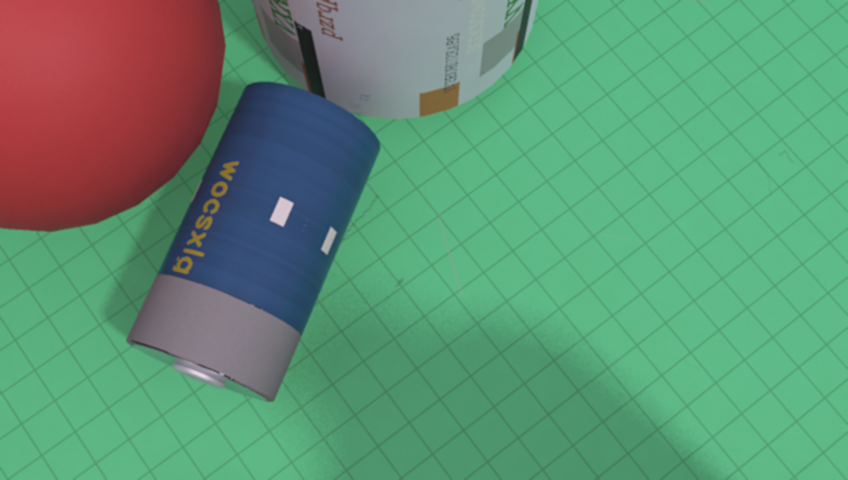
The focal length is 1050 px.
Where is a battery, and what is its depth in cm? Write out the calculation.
Position in the image: (257, 241)
Opposite edges: (195, 379), (326, 100)
Span in the image = sqrt((326 - 195)^2 + (379 - 100)^2) = 308 px
Actual span: about 6.3 cm
Depth = focal length * actual span / span in the image = 1050 * 6.3 / 308 = 21.5 cm
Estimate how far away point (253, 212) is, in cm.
21.1
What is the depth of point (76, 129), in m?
0.190
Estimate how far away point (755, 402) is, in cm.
23.3
